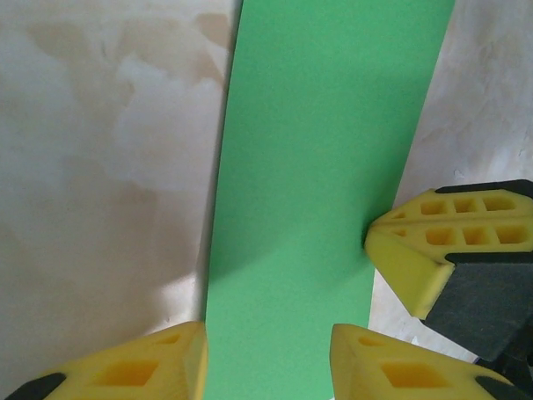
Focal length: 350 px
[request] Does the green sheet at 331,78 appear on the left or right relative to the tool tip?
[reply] Easy: right.
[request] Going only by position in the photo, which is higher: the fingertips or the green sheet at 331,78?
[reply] The green sheet at 331,78 is higher in the photo.
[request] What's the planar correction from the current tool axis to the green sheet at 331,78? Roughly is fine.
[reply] Go 0.02 m right and 0.06 m up.
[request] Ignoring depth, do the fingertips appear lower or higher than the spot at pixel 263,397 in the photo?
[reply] In the photo, the fingertips appear higher than the spot at pixel 263,397.
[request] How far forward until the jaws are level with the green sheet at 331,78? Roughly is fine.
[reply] Approx. 0.06 m.
